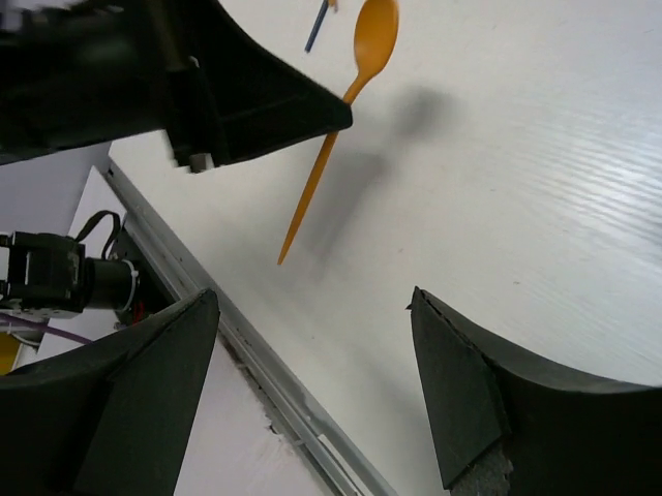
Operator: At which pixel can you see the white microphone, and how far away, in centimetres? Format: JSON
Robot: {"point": null, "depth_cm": null}
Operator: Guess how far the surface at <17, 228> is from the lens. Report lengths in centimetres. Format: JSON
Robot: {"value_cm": 67.7}
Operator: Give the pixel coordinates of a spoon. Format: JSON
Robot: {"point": [364, 50]}
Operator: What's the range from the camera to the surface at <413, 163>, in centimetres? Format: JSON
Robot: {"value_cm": 28.7}
